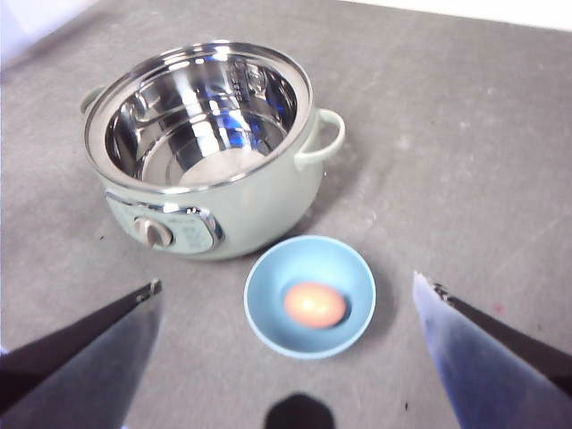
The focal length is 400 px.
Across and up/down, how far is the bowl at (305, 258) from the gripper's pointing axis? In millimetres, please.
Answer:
Move 13 mm right and 120 mm down.
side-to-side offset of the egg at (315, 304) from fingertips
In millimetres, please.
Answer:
About 21 mm right.
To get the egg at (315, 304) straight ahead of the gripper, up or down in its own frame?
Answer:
Move the gripper down.
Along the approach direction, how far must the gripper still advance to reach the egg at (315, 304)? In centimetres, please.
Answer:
Something like 20.5 cm.
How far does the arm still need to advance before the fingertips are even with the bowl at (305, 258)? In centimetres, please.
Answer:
Around 25.2 cm to go.
